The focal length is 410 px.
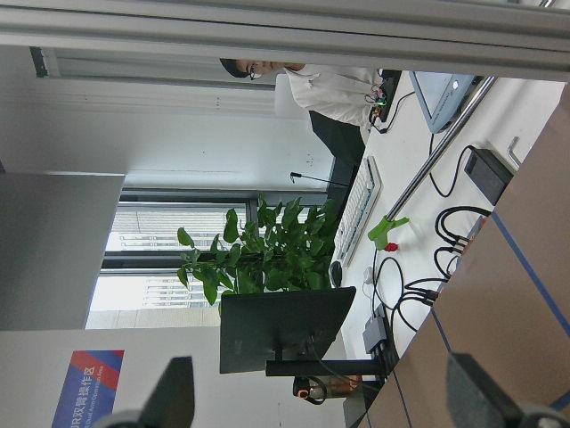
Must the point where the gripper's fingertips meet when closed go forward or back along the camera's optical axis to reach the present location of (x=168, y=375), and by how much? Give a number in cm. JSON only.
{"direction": "back", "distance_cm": 3.1}

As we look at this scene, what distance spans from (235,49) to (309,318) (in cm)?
79.3

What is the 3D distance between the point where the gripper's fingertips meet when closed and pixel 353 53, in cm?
29.9

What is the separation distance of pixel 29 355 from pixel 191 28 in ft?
8.740

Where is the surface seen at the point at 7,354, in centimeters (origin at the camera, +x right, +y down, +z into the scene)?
(-161.2, 81.0, 237.4)

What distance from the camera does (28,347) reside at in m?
2.420

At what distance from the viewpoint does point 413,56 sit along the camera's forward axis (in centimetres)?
38.1

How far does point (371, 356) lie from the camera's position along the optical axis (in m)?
1.185

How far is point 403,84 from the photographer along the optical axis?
104.8 cm

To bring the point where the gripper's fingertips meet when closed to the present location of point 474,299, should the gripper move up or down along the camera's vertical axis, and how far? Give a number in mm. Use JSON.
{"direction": "down", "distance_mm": 70}

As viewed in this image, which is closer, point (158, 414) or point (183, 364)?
point (158, 414)

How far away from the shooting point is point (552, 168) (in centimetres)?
47.3

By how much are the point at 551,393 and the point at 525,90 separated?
42.3 cm

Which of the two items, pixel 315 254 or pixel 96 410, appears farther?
pixel 315 254

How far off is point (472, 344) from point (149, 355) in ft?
7.370

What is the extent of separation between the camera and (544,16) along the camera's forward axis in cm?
36.6

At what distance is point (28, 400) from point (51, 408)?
0.141 m

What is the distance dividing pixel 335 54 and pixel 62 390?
8.295ft

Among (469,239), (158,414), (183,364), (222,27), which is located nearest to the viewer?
(158,414)

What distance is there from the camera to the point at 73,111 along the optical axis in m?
3.447

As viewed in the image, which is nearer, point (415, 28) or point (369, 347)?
point (415, 28)

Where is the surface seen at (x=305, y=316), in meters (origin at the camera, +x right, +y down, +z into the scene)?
(0.047, 0.252, 1.024)

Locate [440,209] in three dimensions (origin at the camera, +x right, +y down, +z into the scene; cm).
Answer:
(32.1, -1.0, 86.6)

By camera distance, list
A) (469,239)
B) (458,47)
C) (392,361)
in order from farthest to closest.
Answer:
(392,361), (469,239), (458,47)

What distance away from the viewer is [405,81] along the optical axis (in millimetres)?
1030

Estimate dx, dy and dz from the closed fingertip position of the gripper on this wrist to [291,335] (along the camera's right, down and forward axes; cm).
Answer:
(0.1, 26.3, 93.2)

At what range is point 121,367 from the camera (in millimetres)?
2395
